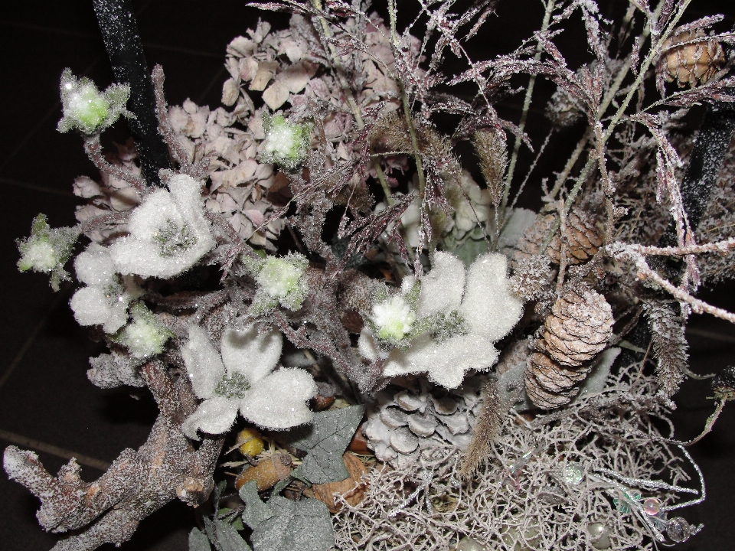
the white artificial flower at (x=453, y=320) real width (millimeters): 83
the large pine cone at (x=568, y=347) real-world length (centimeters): 7
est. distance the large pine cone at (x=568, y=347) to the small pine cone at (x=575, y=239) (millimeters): 82
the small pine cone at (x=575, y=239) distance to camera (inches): 21
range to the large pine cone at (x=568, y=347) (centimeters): 47
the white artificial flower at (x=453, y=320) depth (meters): 0.49
